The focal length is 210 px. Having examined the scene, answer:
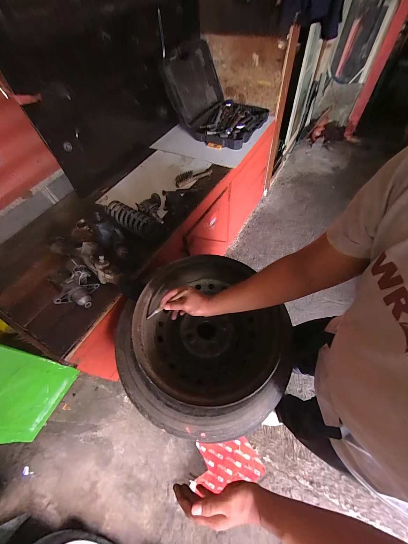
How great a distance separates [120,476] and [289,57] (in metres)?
2.395

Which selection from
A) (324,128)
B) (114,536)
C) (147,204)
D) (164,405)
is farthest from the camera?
(324,128)

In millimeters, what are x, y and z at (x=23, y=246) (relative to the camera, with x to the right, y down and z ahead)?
(-758, -109, 896)

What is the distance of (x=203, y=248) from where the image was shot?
118.8 centimetres

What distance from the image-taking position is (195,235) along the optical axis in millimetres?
1074

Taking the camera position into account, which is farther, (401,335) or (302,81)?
(302,81)

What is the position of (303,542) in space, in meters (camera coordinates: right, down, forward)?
(0.138, 0.374, 0.296)

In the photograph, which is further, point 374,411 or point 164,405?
point 164,405

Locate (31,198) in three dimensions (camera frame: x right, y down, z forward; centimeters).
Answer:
(-74.6, -31.6, 92.4)

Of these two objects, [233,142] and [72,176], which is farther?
[233,142]

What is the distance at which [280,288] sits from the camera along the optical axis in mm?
420

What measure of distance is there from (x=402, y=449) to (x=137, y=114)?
1538 mm

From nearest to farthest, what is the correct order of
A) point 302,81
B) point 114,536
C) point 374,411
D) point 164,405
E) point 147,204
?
point 374,411
point 164,405
point 147,204
point 114,536
point 302,81

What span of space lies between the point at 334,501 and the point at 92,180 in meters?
1.827

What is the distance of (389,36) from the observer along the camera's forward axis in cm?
160.5

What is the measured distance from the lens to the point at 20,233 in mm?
901

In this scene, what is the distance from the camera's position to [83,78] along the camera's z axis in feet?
2.934

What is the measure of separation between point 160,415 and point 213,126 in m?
1.419

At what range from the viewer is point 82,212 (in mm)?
1125

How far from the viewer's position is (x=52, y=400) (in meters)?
1.088

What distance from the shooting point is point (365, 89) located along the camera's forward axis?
6.068 ft

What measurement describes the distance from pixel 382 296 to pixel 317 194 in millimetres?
1980

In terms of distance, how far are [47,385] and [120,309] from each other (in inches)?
27.65
